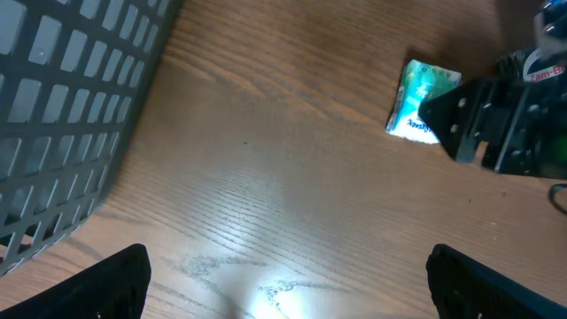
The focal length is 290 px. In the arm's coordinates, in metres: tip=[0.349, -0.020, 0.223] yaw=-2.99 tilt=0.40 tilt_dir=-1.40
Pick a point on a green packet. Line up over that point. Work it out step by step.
Green packet: pixel (428, 81)
Going straight down, the gripper lands at: (287, 177)
Gap right in the image ~ 0.138 m
Gap up in the image ~ 0.102 m
Image right, in the arm's axes = (cos(yaw), sin(yaw)) = (cos(-2.99), sin(-2.99)) = (-0.989, -0.151)
Image up, in the arm's axes = (-sin(yaw), cos(yaw)) = (0.151, -0.989)
Move = gap right * image right + gap up * image up = 0.138 * (-0.989, -0.151) + 0.102 * (0.151, -0.989) = (-0.121, -0.122) m
Goal = tip + move = (0.349, -0.020) + (-0.121, -0.122) = (0.228, -0.142) m
Distance to move = sqrt((-0.121)**2 + (-0.122)**2) = 0.172 m
Lined up before moving (within 0.02 m)? 0.172 >= 0.02, so no
